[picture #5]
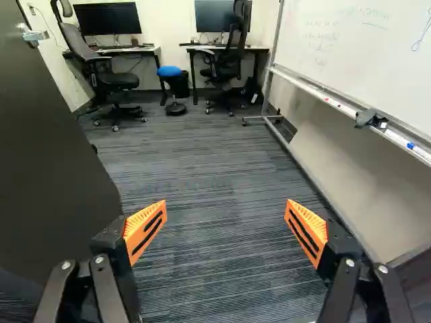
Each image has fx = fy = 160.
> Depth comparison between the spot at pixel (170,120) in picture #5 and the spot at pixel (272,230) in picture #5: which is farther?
the spot at pixel (170,120) in picture #5
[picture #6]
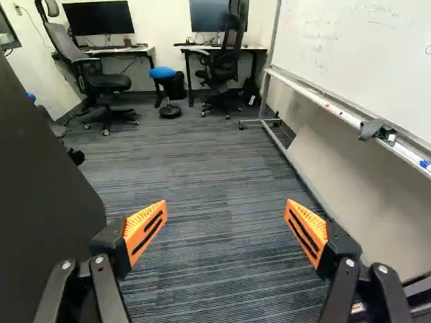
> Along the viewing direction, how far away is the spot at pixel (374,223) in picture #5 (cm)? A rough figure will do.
89 centimeters
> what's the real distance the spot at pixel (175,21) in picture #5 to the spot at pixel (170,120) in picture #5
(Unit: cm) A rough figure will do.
158 centimeters
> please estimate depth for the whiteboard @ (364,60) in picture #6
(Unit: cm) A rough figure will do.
70 centimeters
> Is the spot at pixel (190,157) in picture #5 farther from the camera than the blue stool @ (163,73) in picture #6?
no
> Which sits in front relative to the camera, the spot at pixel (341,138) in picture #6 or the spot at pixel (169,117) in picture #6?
the spot at pixel (341,138) in picture #6
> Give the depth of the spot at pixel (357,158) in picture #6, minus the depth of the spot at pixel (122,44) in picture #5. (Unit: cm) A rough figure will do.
-154 centimeters
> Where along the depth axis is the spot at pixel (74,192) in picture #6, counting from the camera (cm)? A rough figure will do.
78 centimeters
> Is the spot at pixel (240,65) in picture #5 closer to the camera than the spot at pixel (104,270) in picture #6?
no
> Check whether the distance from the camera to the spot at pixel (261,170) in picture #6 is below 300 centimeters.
yes
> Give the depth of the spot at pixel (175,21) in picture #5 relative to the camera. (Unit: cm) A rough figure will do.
239 centimeters
